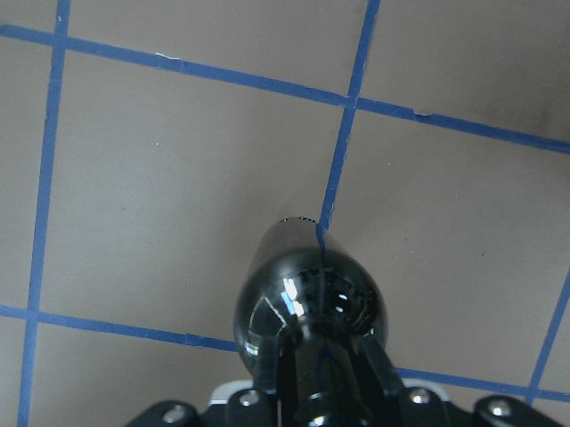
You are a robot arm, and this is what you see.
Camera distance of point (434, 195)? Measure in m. 0.362 m
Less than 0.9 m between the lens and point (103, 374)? yes
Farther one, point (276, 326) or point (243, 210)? point (243, 210)
